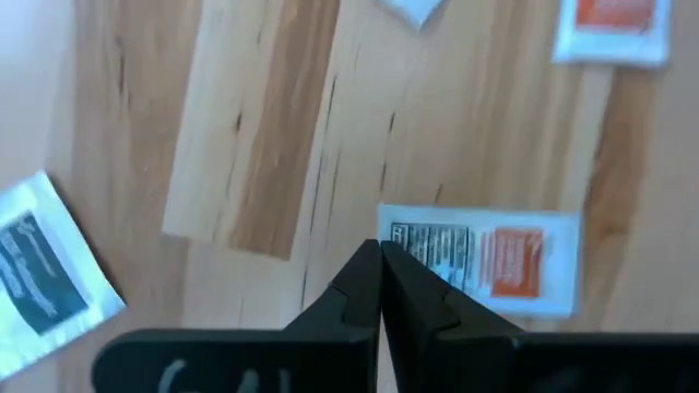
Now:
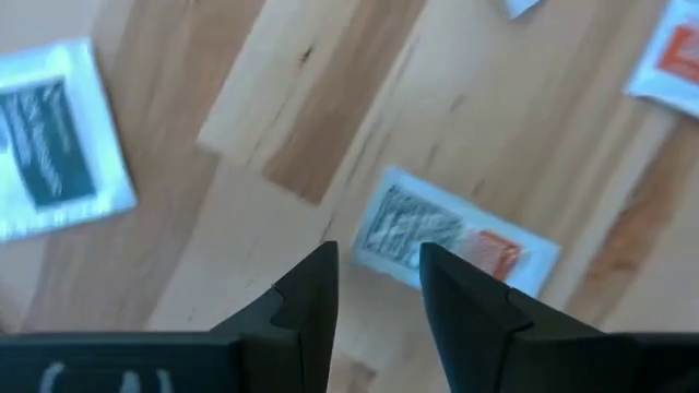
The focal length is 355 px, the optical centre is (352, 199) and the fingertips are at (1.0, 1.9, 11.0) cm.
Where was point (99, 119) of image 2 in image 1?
[73, 239]
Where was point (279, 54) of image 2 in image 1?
[212, 131]
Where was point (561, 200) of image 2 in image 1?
[527, 182]
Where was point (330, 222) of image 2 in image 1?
[306, 270]
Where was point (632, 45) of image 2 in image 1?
[546, 14]
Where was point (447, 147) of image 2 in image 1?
[396, 165]
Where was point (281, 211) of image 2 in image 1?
[257, 273]
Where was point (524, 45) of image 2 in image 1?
[439, 47]
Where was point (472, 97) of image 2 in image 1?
[406, 111]
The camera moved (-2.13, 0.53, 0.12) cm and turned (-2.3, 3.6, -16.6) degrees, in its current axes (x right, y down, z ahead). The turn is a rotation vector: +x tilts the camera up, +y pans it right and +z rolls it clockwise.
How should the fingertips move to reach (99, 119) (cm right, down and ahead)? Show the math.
Match in image 1: (73, 239)
Lens distortion: small
Without the rotation = (73, 239) rotated by (2.3, -3.6, 16.6) degrees = (37, 138)
Parallax in x = 37 - 99 = -62 px
Pixels from centre = 37 - 352 = -315 px
Depth = (focal length * move right - pixels from centre * move ahead) / parallax = (355 * (-2.13) - (-315) * 0.12) / (-62) = (-756.15 - (-37.8)) / (-62) = -718.35 / (-62) = 11.6 cm
Right of the camera = (x - centre x) * depth / focal length = (99 - 352) * 11.6 / 355 = -8.3 cm
Down from the camera = (y - centre y) * depth / focal length = (119 - 199) * 11.6 / 355 = -2.6 cm
From the fingertips = (right, down, depth) - fingertips = (-8.3, -2.6, 11.6) - (1.0, 1.9, 11.0) = (-9.3, -4.5, 0.6) cm
Between the fingers? no
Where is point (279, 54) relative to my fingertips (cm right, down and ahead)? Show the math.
Match in image 1: (212, 131)
Lens distortion: small
Without the rotation = (212, 131) rotated by (2.3, -3.6, 16.6) degrees = (213, 72)
Parallax in x = 213 - 279 = -66 px
Pixels from centre = 213 - 352 = -139 px
Depth = (focal length * move right - pixels from centre * move ahead) / parallax = (355 * (-2.13) - (-139) * 0.12) / (-66) = (-756.15 - (-16.68)) / (-66) = -739.47 / (-66) = 11.2 cm
Right of the camera = (x - centre x) * depth / focal length = (279 - 352) * 11.2 / 355 = -2.3 cm
Down from the camera = (y - centre y) * depth / focal length = (54 - 199) * 11.2 / 355 = -4.6 cm
From the fingertips = (right, down, depth) - fingertips = (-2.3, -4.6, 11.2) - (1.0, 1.9, 11.0) = (-3.3, -6.5, 0.2) cm
Between the fingers? no
